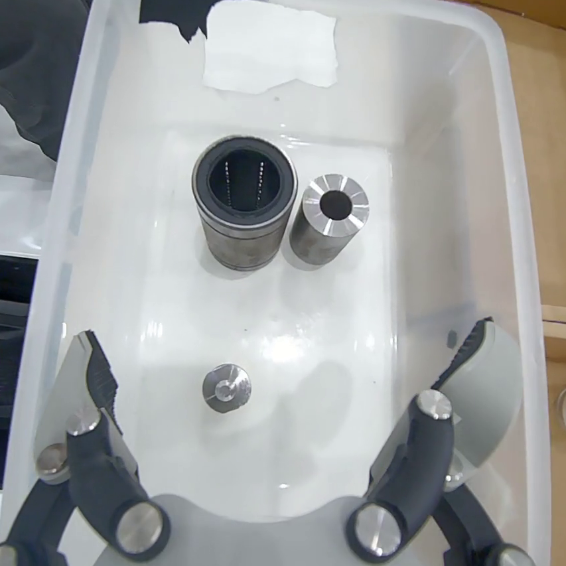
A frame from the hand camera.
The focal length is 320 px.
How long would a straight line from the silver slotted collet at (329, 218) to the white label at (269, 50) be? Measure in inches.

4.0 inches

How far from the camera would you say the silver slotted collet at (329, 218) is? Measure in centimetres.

17.5 centimetres

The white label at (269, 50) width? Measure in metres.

0.047 metres

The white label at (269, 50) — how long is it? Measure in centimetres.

7.3 centimetres

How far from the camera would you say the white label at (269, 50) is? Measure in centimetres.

17.2 centimetres

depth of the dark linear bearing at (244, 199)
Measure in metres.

0.185 metres

